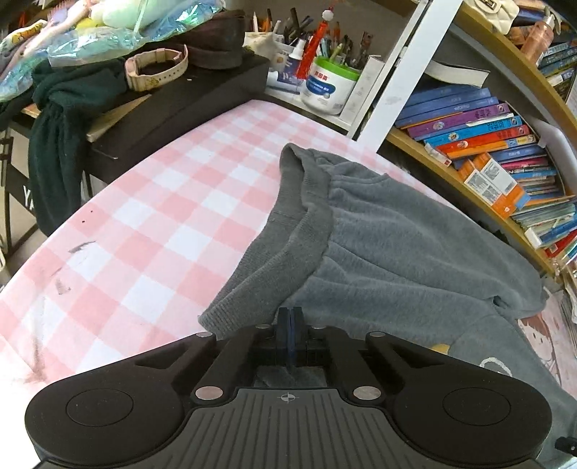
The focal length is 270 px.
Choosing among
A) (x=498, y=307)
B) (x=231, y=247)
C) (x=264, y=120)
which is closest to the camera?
(x=231, y=247)

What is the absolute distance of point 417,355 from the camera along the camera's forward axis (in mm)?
77

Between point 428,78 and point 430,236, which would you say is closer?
point 430,236

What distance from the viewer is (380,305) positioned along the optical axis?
0.604ft

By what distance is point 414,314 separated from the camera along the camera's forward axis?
0.647ft

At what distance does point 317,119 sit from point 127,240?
0.455m

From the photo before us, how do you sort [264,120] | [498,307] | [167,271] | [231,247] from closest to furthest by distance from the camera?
[167,271] < [231,247] < [498,307] < [264,120]

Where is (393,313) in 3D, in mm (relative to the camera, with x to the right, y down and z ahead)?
(78, 47, 189)

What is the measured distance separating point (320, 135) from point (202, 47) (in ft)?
0.733

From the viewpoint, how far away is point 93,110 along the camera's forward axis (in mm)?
183

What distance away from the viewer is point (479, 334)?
22.3cm

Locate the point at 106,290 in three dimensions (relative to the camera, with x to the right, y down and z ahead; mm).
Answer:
(-113, 25, 138)

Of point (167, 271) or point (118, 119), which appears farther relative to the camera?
point (118, 119)

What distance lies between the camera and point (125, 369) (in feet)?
0.207

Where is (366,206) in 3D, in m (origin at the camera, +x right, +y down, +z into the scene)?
(0.076, -0.044, 0.256)

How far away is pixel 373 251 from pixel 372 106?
0.362m

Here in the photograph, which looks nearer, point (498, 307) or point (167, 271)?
point (167, 271)

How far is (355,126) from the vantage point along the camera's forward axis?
46.4 centimetres

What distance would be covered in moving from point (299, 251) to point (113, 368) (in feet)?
0.459

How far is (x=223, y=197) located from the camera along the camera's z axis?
0.741ft

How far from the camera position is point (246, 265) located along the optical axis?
7.20 inches

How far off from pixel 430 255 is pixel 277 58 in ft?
1.679

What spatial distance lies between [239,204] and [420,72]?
0.347 metres
